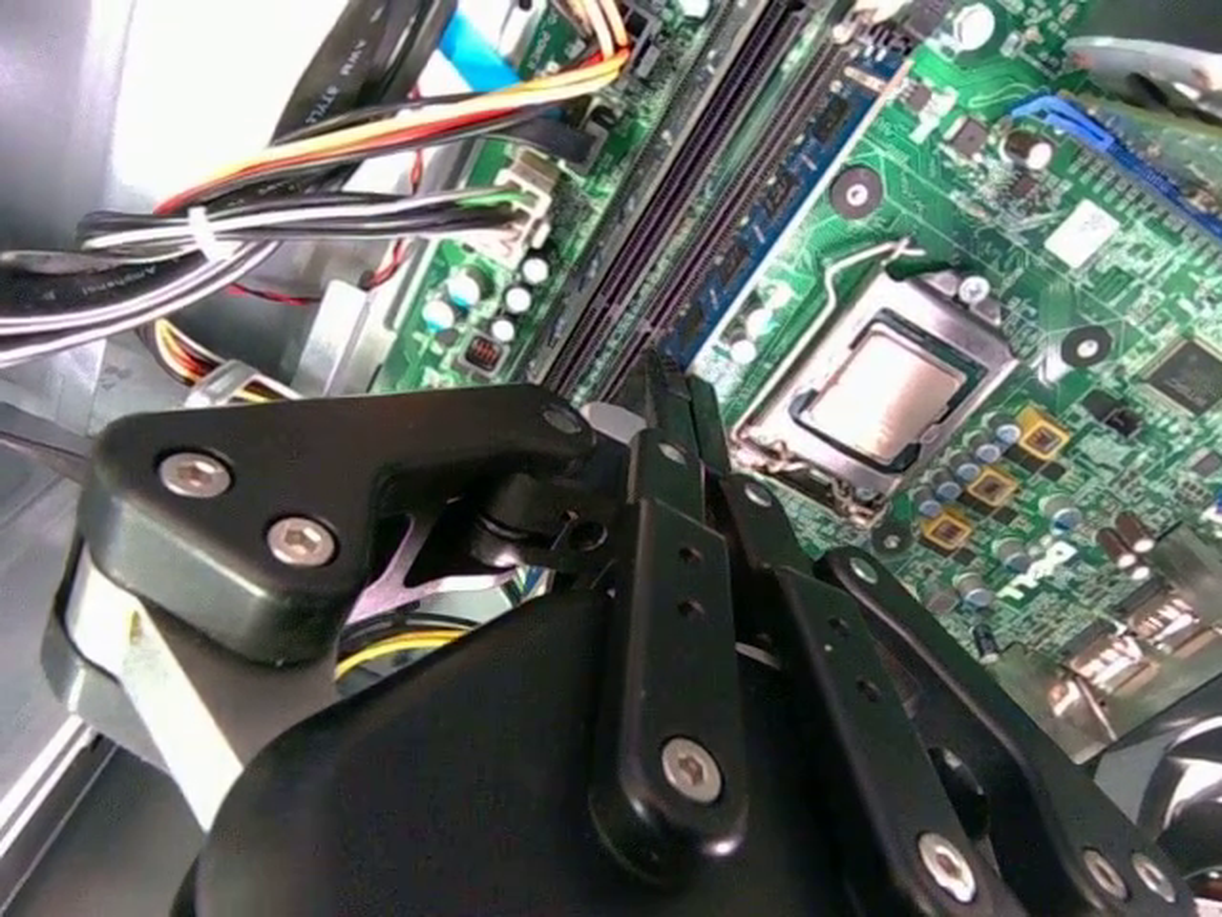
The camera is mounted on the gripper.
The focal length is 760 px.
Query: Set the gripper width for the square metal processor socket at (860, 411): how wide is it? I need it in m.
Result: 0.032 m
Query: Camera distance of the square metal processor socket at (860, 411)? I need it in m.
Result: 0.200 m
